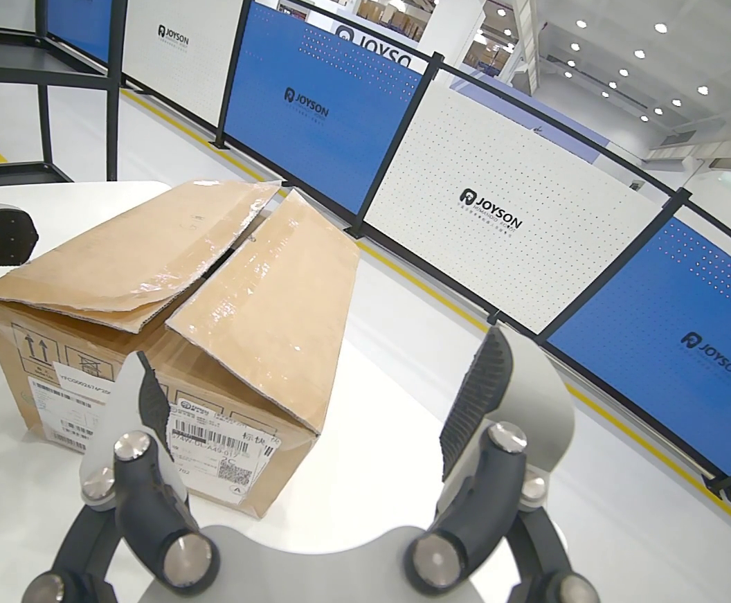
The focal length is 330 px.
In the comparison between the spot at pixel (83, 64) and the spot at pixel (41, 384), the closer to the camera is the spot at pixel (41, 384).
In camera coordinates, the spot at pixel (261, 265) has a depth of 0.294 metres.
The image puts the spot at pixel (131, 89) at a depth of 2.694 metres.
The actual distance between the spot at pixel (411, 345) and the spot at pixel (131, 89) is close to 3.239 metres.
The vector from the spot at pixel (41, 384) to the spot at pixel (163, 237) has a length of 0.151 metres.
Seen from the camera, the spot at pixel (114, 582) lies at a depth of 0.219 metres.
The distance from the camera to the spot at pixel (163, 237) is 0.280 metres.
A straight line from the spot at pixel (261, 265) to the spot at pixel (83, 64) would be 0.818 metres long.
